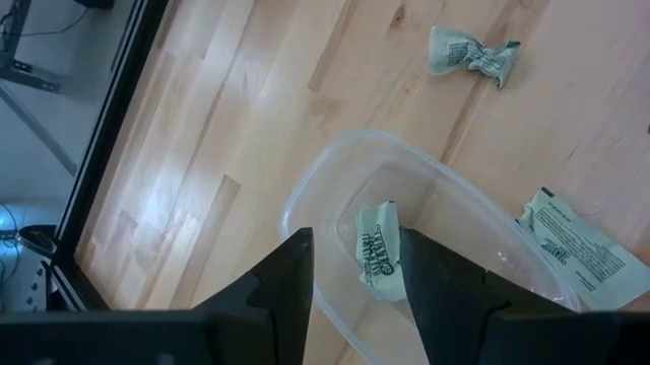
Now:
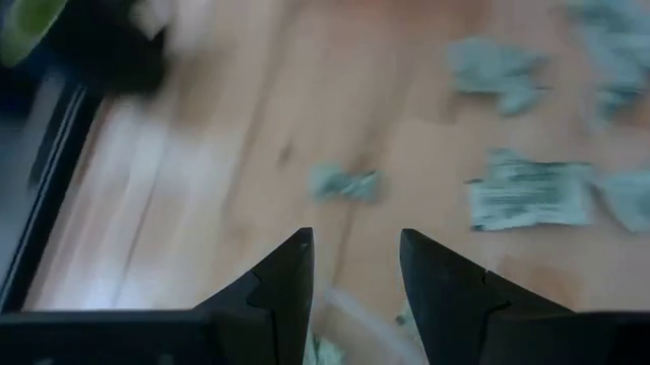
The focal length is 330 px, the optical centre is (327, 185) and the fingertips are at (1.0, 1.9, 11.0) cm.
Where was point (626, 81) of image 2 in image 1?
out of view
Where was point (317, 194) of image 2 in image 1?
[434, 66]
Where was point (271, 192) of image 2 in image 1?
[373, 62]
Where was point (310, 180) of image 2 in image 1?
[429, 47]
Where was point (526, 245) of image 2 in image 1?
out of view
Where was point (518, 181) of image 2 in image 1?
out of view
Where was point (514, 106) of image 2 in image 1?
out of view
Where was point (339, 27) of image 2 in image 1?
out of view
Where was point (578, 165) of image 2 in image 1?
out of view
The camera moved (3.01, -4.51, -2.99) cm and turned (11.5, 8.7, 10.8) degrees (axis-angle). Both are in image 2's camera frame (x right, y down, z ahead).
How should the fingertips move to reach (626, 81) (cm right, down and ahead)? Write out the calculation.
In image 1: out of view, so can't triangulate
Depth ≈ 18.9 cm
Right of the camera ≈ 17.3 cm
Down from the camera ≈ -6.0 cm
Offset = (right, down, depth) - fingertips = (17.3, -6.0, 18.9) - (1.0, 1.9, 11.0) = (16.3, -7.9, 7.9) cm
Would the fingertips close on that exact spot? no
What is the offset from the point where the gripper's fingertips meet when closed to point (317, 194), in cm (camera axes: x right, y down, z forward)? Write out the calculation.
In image 1: (434, 66)
Lens distortion: small
Corrected for the turn = (434, 66) rotated by (-11.5, -8.7, -10.8) degrees = (361, 127)
Parallax in y = 127 - 194 = -67 px
Pixels from centre = 127 - 185 = -58 px
Depth = (focal length * move down - pixels from centre * move ahead) / parallax = (330 * (-4.51) - (-58) * (-2.99)) / (-67) = (-1488.3 - 173.42) / (-67) = -1661.72 / (-67) = 24.8 cm
Right of the camera = (x - centre x) * depth / focal length = (317 - 327) * 24.8 / 330 = -0.8 cm
Down from the camera = (y - centre y) * depth / focal length = (194 - 185) * 24.8 / 330 = 0.7 cm
Offset = (right, down, depth) - fingertips = (-0.8, 0.7, 24.8) - (1.0, 1.9, 11.0) = (-1.8, -1.2, 13.8) cm
Would the fingertips close on that exact spot? no
